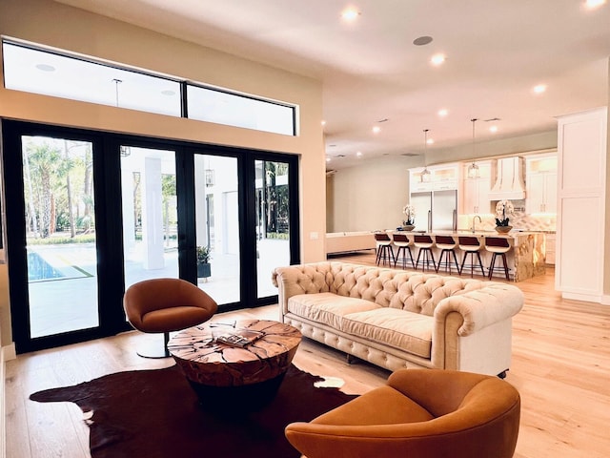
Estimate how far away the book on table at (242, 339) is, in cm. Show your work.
Endpoints: (216, 343), (264, 333)
Physical size: about 35.3 cm
Size in pixels = sqrt((264 - 216)^2 + (343 - 333)^2) = 49 px
Focal length: about 360 px
Distance = focal length * physical size / size in pixels = 360 * 35.3 / 49 = 259.3 cm
